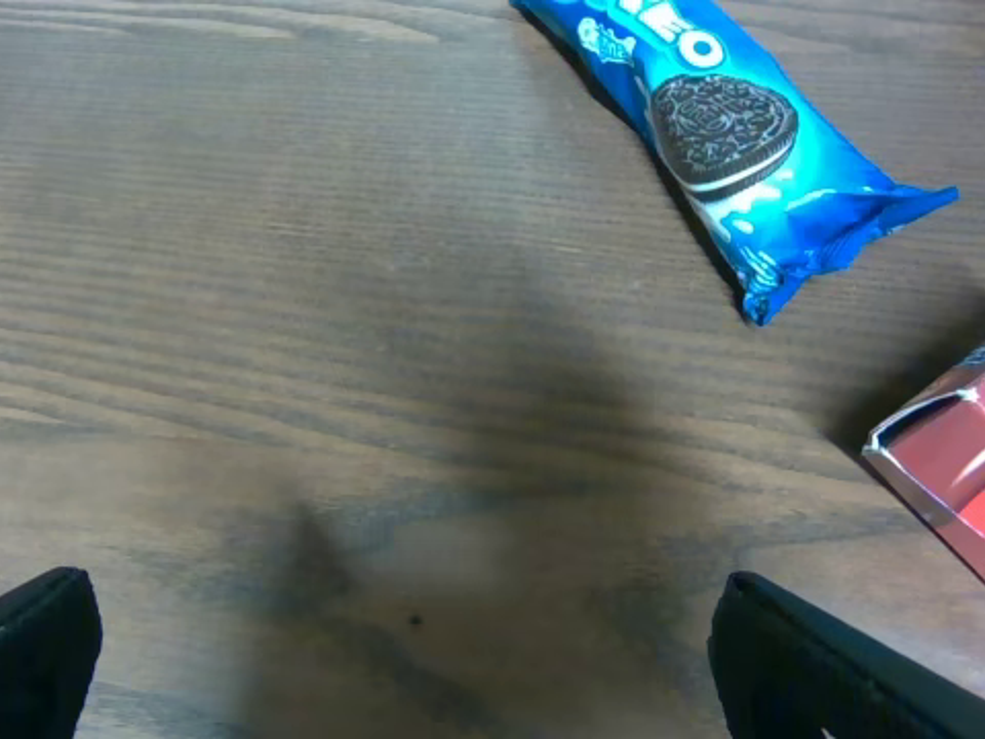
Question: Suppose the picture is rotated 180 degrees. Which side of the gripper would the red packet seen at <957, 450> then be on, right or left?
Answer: left

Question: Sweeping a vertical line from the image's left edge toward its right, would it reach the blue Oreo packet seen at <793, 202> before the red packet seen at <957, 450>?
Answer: yes

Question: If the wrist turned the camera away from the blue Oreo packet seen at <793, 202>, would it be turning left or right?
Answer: left

